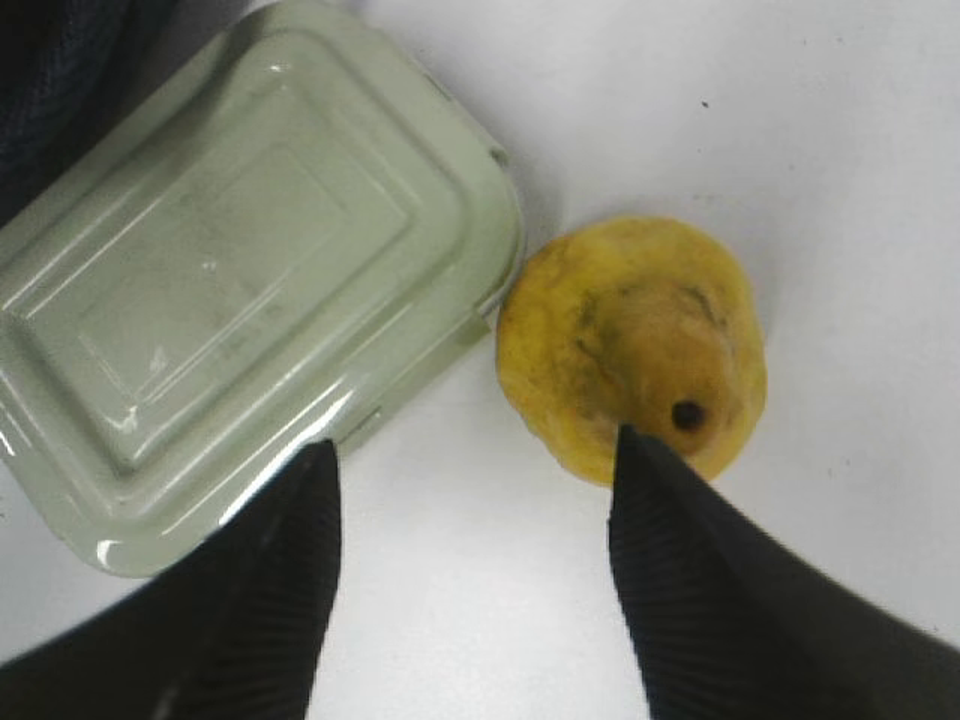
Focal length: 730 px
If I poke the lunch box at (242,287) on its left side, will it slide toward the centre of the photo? Yes.
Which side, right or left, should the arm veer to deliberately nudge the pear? Right.
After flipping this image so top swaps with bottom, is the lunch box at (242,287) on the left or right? Left.
